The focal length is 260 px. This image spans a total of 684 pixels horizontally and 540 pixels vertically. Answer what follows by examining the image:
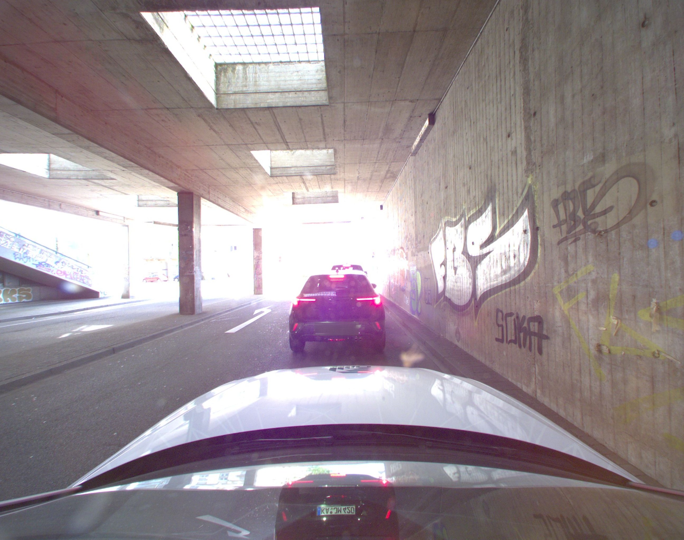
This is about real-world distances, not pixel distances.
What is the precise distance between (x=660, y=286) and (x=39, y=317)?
16.7 m

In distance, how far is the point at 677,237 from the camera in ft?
5.24

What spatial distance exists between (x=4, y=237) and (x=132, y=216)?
188 inches

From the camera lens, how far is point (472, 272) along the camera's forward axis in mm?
4150

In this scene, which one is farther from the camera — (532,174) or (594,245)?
(532,174)

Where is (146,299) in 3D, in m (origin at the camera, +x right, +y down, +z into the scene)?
(-12.25, 1.88, 15.65)

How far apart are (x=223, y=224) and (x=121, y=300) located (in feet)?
23.4

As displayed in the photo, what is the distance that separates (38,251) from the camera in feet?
41.0

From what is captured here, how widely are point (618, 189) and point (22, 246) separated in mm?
19783

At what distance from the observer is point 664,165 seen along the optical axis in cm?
164

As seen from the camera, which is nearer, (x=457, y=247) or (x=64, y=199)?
(x=457, y=247)

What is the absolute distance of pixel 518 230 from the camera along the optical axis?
9.80ft

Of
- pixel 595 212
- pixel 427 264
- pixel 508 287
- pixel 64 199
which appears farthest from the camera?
pixel 64 199

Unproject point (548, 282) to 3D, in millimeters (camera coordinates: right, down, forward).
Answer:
(2040, 142, 2586)

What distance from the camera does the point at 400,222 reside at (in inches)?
370

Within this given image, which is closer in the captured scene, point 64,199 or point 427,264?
point 427,264

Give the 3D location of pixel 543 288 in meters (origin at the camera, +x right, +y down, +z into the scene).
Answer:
(2.05, 0.21, 2.66)

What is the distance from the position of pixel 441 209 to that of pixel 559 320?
3365 mm

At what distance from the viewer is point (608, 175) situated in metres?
1.99

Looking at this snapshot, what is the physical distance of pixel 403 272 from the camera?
9130 mm

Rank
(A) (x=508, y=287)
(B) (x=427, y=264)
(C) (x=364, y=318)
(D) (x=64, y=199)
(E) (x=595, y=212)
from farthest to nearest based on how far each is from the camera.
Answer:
(D) (x=64, y=199) > (B) (x=427, y=264) > (C) (x=364, y=318) > (A) (x=508, y=287) > (E) (x=595, y=212)

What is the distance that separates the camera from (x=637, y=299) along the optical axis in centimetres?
180

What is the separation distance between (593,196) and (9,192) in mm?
17521
